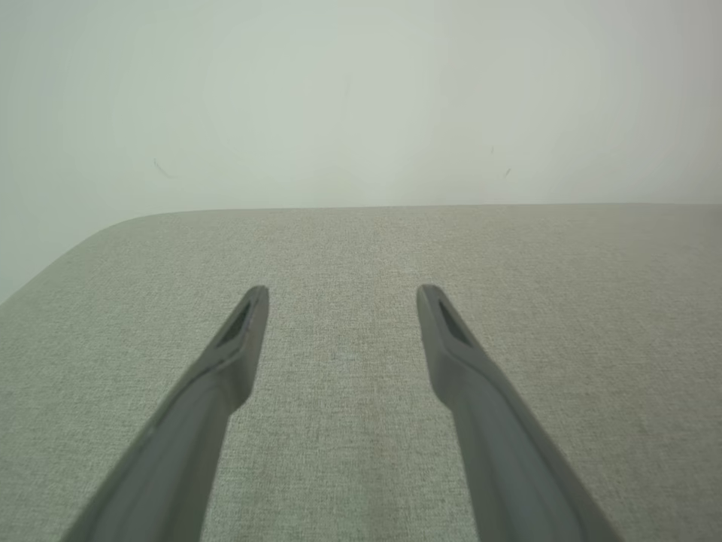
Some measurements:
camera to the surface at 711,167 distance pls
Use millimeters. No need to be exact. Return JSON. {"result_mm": 647}
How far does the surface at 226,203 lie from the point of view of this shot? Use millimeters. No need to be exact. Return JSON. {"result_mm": 643}
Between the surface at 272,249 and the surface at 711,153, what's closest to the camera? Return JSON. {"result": "surface at 272,249"}
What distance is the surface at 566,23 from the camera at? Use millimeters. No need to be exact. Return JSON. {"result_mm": 545}
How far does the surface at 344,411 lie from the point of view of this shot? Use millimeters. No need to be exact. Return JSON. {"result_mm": 209}
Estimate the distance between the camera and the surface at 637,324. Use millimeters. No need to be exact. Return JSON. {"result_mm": 269}
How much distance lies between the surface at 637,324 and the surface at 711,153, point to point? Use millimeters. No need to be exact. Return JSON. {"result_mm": 594}
